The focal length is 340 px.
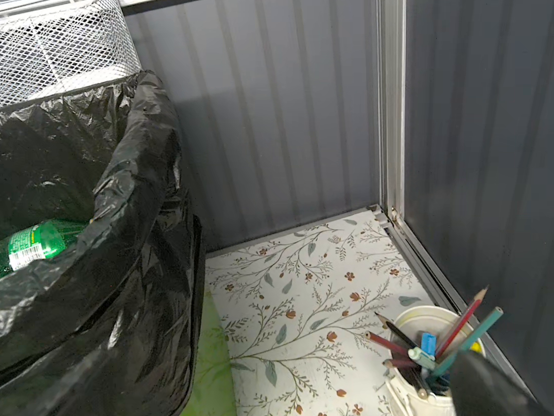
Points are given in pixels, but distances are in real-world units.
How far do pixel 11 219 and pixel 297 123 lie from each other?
1.387ft

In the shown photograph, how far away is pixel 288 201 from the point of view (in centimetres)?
69.1

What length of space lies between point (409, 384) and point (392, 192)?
40.7 cm

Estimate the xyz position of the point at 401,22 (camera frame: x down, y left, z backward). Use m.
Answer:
(-0.269, -0.192, -0.496)

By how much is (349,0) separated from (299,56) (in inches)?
4.27

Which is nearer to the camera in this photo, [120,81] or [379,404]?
[120,81]

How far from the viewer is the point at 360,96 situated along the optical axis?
1.936 ft

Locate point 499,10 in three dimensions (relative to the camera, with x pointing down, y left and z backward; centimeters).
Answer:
(-18.3, -22.1, -31.5)

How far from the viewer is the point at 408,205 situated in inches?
26.39

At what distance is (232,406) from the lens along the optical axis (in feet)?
1.486

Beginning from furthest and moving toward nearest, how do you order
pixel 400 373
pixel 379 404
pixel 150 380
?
pixel 379 404, pixel 400 373, pixel 150 380

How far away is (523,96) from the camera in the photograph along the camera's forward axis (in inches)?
12.48

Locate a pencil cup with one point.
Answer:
[429,382]

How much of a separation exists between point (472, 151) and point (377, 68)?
0.227m

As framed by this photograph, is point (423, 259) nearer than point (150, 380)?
No

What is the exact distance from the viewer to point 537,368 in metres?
0.423

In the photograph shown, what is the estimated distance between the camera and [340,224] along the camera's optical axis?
688 millimetres

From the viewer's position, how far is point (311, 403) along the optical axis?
18.10 inches
